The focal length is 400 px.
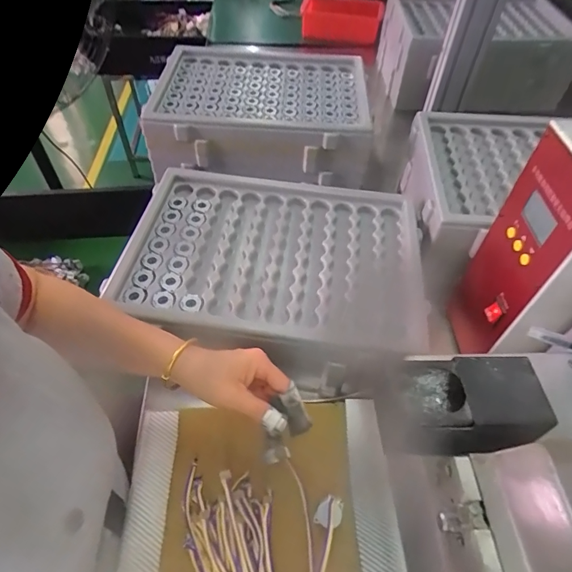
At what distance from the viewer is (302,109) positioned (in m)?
0.748

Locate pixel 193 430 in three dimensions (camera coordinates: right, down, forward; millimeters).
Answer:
(-104, 161, 451)

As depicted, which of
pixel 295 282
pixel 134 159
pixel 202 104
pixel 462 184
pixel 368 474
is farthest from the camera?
pixel 134 159

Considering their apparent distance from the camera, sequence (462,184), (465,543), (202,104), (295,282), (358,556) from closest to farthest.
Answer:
1. (465,543)
2. (358,556)
3. (295,282)
4. (462,184)
5. (202,104)

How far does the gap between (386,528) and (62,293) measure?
407 mm

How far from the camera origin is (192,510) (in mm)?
402

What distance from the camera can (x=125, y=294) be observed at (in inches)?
19.83

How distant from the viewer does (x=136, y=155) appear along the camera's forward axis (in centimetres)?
209.5

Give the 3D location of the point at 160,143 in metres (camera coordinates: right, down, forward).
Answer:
(-0.226, -0.256, 0.726)

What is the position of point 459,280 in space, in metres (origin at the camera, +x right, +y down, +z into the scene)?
(0.278, -0.010, 0.648)

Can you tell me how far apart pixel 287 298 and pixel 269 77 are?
532 mm

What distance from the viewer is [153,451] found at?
441 mm

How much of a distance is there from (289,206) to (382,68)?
0.720 m

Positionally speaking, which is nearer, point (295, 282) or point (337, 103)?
point (295, 282)

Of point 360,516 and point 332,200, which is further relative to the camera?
point 332,200

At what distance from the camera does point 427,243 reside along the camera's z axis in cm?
62.5

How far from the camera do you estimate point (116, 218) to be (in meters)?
1.027

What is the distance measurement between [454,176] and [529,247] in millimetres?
290

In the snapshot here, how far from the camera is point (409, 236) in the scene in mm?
609

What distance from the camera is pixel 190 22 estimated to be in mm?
1779

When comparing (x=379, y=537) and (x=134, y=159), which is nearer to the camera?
(x=379, y=537)

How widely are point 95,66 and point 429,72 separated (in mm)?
1504

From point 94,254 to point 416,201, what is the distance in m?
0.782
